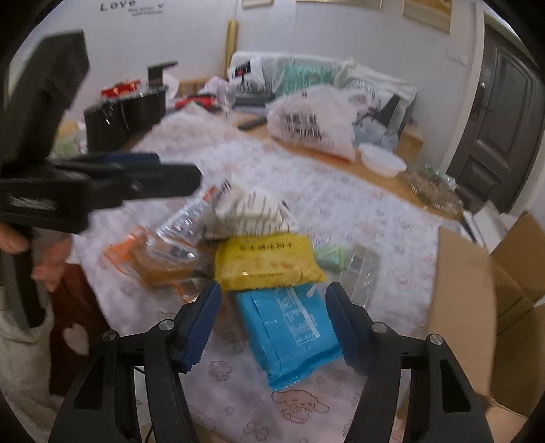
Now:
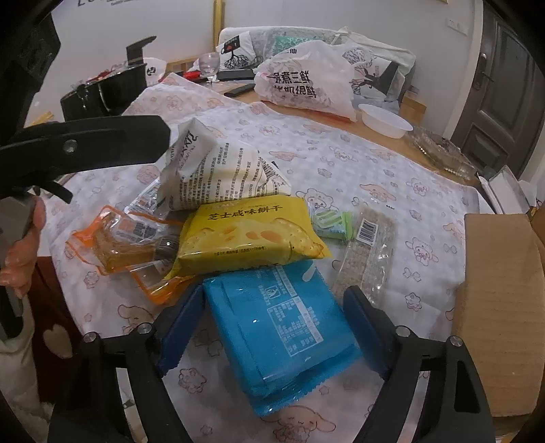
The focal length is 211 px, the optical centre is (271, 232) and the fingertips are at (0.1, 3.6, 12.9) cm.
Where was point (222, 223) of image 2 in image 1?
[251, 254]
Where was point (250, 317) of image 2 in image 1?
[271, 318]
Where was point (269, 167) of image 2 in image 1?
[284, 211]
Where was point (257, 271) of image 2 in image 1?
[276, 289]
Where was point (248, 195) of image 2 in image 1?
[268, 233]
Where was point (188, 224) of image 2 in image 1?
[221, 252]
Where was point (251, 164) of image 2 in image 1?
[271, 209]
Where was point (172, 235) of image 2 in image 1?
[205, 259]
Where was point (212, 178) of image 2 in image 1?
[241, 218]
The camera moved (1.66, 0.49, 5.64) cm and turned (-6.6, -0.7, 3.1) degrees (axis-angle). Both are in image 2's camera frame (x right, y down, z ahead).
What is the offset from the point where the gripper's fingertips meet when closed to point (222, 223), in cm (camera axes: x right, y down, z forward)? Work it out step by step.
Match in image 1: (251, 254)
Lens distortion: small
Corrected for the turn = (251, 254) rotated by (6.6, 0.7, -3.1) degrees = (254, 231)
Disparity in x = 254 - 222 = 32 px
Pixels from centre = 254 - 271 = -17 px
Depth = (focal length * move right - pixels from centre * move ahead) / disparity = (211 * 1.66 - (-17) * 5.64) / 32 = (350.26 - (-95.88)) / 32 = 446.14 / 32 = 13.9 cm
Right of the camera = (x - centre x) * depth / focal length = (222 - 271) * 13.9 / 211 = -3.2 cm
Down from the camera = (y - centre y) * depth / focal length = (223 - 232) * 13.9 / 211 = -0.6 cm
Offset = (right, down, depth) - fingertips = (-3.2, -0.6, 13.9) - (0.1, 3.6, 12.9) = (-3.3, -4.2, 1.0) cm
Between the fingers? no
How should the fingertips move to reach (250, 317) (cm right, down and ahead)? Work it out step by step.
Match in image 1: (271, 318)
Lens distortion: too large to triangulate
Estimated depth: about 10.4 cm
Right of the camera: about -1.1 cm
Down from the camera: about 4.5 cm
Offset = (right, down, depth) - fingertips = (-1.1, 4.5, 10.4) - (0.1, 3.6, 12.9) = (-1.2, 0.9, -2.5) cm
Between the fingers? maybe
